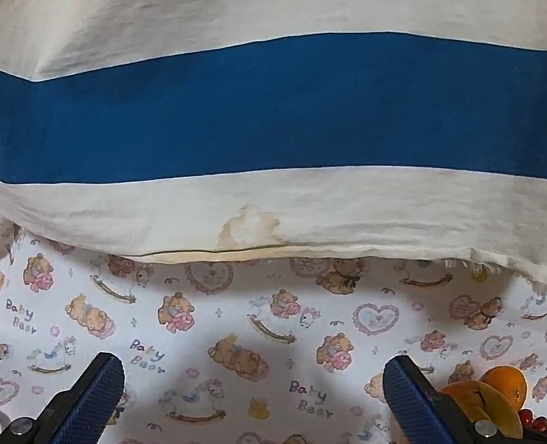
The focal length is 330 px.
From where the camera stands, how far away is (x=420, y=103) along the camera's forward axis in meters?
0.14

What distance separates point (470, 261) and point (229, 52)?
0.504ft

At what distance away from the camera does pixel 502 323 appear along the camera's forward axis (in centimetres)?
22.8

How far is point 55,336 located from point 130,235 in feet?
0.54

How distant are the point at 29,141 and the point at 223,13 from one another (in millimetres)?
116

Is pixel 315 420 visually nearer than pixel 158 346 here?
Yes

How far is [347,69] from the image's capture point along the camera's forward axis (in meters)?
0.14

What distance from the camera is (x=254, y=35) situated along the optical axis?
0.456 ft

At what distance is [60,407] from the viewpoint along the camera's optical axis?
2.55 inches

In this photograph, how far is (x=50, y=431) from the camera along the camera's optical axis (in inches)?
2.14

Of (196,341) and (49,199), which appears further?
(196,341)

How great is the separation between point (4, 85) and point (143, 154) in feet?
0.31

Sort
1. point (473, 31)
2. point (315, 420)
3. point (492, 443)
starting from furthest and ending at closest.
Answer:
point (315, 420), point (473, 31), point (492, 443)

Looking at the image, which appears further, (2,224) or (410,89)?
(2,224)

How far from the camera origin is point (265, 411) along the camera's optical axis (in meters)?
0.21

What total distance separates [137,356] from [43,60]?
0.717 ft

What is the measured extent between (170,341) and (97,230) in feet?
0.43

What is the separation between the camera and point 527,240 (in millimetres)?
121

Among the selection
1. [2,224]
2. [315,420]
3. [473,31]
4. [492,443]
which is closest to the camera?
[492,443]

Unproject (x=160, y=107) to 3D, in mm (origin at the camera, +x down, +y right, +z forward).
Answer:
(-57, -54, 149)

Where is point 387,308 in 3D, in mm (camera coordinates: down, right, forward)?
(64, 88, 235)

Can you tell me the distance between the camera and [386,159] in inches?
5.70

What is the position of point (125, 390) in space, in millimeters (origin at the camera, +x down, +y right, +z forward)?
(117, -104, 196)
